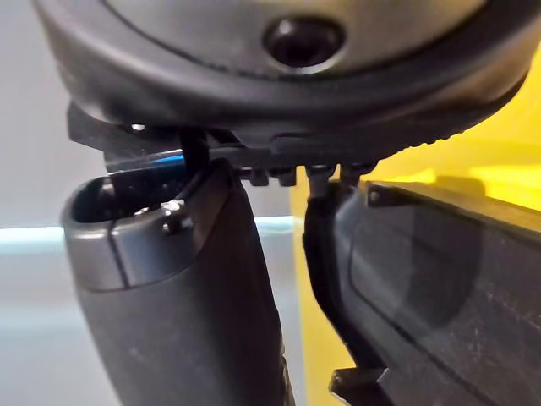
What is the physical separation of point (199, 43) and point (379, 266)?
13.7 centimetres

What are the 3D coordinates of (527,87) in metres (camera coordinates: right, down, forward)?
(0.117, -0.056, 0.115)

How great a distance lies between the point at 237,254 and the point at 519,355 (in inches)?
4.72

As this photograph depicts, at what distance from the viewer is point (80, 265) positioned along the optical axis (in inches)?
1.88

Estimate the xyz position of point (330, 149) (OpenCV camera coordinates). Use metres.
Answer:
(0.017, -0.018, 0.078)

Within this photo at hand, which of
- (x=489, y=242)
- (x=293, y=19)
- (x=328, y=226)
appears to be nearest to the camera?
(x=293, y=19)

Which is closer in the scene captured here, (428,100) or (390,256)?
(428,100)

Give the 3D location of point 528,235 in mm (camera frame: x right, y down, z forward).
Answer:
(96, 11, 95)

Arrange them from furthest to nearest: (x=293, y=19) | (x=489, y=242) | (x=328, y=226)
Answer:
(x=328, y=226) → (x=489, y=242) → (x=293, y=19)

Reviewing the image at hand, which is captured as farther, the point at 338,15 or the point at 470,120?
the point at 470,120

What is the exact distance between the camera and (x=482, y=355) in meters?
0.106

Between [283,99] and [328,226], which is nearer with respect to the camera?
[283,99]

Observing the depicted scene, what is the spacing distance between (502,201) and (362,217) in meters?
0.070

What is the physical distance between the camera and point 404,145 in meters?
0.075

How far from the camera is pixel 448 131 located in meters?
0.071

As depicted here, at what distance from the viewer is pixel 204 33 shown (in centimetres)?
4.4

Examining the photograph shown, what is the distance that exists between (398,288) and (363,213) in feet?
0.146

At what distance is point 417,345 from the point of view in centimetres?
12.2

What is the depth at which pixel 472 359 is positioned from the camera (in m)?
0.108

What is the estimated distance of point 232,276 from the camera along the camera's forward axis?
6.2 cm

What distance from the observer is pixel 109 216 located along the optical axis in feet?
0.200

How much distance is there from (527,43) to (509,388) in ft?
0.406
